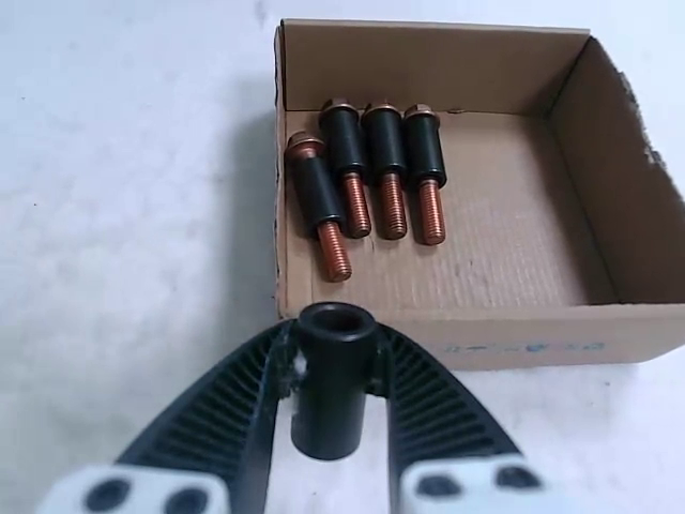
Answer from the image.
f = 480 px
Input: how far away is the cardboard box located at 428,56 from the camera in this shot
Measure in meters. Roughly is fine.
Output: 0.23 meters
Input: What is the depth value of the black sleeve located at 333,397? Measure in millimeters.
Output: 121 millimeters
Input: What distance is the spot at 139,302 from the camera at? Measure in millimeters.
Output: 197 millimeters
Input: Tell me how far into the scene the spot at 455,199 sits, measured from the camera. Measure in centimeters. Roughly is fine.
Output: 23 centimeters
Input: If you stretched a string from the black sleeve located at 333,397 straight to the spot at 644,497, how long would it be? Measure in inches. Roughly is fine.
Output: 5 inches
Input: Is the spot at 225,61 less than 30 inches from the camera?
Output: yes
